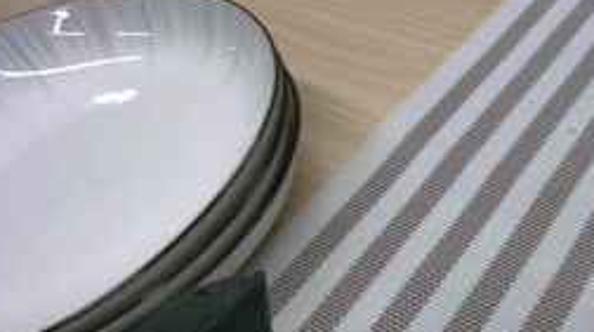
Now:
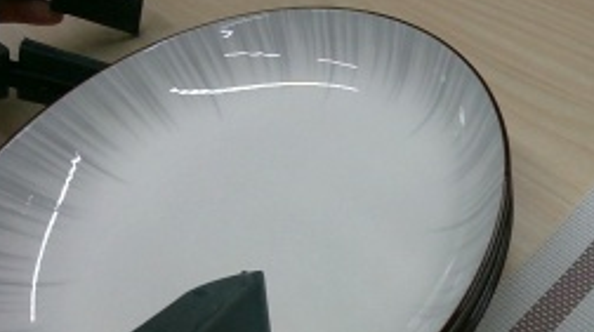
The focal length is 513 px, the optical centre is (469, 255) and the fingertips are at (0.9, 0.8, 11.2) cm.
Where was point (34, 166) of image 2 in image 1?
out of view
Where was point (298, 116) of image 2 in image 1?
[126, 89]
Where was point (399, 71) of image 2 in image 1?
[206, 39]
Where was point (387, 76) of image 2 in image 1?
[198, 44]
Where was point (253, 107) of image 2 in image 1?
[81, 84]
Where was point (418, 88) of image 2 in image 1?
[221, 51]
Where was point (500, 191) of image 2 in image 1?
[288, 123]
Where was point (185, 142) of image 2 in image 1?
[15, 122]
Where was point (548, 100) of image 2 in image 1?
[355, 55]
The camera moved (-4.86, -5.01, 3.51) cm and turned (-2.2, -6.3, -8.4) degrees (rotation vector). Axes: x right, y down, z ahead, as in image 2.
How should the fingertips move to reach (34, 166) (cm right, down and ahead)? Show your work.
In image 1: out of view, so can't triangulate
Depth ≈ 19.4 cm
Right of the camera ≈ -16.6 cm
Down from the camera ≈ -3.4 cm
Offset = (right, down, depth) - fingertips = (-16.6, -3.4, 19.4) - (0.9, 0.8, 11.2) = (-17.5, -4.2, 8.2) cm
Would closing now pinch that exact spot? no
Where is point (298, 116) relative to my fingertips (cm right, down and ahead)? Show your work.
In image 1: (126, 89)
Lens distortion: small
With the camera's turn undone = (126, 89) rotated by (2.2, 6.3, 8.4) degrees = (225, 36)
Disparity in y = 36 - 116 = -80 px
Pixels from centre = 36 - 255 = -219 px
Depth = (focal length × move down - pixels from centre × move ahead) / disparity = (513 × (-5.01) - (-219) × 3.51) / (-80) = (-2570.13 - (-768.69)) / (-80) = -1801.44 / (-80) = 22.5 cm
Right of the camera = (x - centre x) × depth / focal length = (298 - 469) × 22.5 / 513 = -7.5 cm
Down from the camera = (y - centre y) × depth / focal length = (116 - 255) × 22.5 / 513 = -6.1 cm
Offset = (right, down, depth) - fingertips = (-7.5, -6.1, 22.5) - (0.9, 0.8, 11.2) = (-8.4, -6.9, 11.3) cm
Would closing now pinch that exact spot? no
